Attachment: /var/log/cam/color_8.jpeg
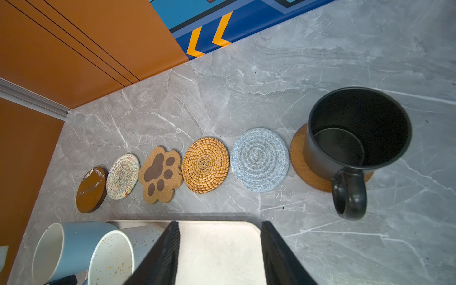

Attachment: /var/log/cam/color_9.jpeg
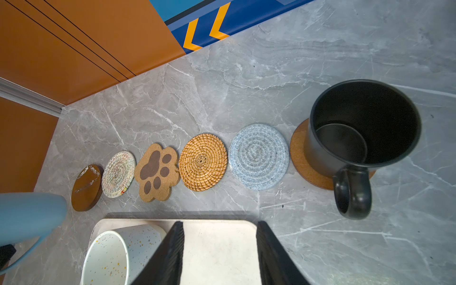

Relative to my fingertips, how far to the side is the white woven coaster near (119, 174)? left: 24.6 centimeters
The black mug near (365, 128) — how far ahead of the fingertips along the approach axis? about 12.4 centimeters
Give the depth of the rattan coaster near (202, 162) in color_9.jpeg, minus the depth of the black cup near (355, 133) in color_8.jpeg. 9.0 centimeters
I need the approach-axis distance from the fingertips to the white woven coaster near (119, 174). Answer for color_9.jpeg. about 24.9 centimeters
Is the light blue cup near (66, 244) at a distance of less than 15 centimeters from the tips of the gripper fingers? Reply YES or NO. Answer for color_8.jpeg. NO
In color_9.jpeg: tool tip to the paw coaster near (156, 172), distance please about 28.8 centimeters
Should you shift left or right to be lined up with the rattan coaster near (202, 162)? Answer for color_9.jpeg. left
